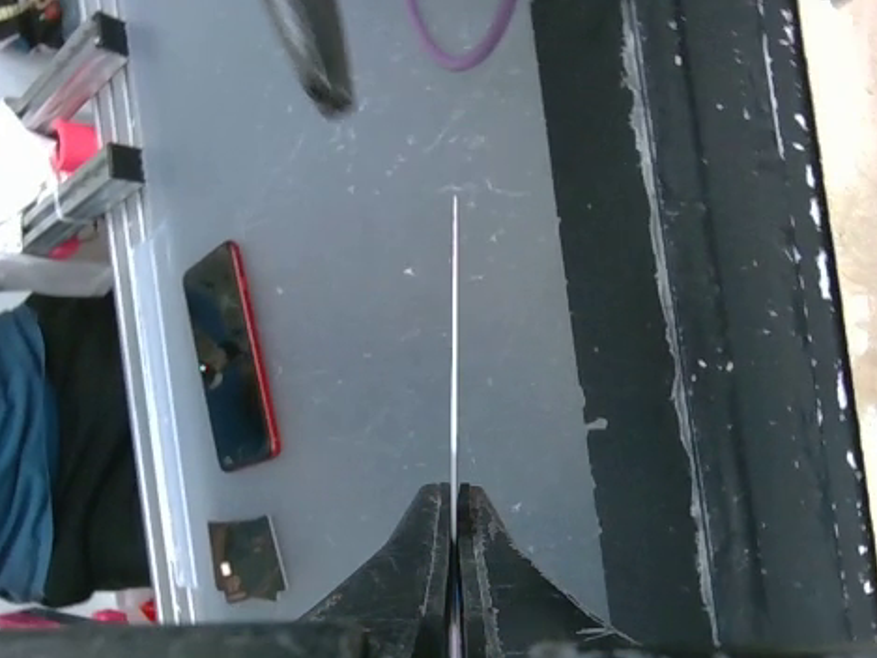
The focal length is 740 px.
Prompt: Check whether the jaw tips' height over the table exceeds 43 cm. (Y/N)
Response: N.

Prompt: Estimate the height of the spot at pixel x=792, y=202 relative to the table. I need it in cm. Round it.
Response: 0

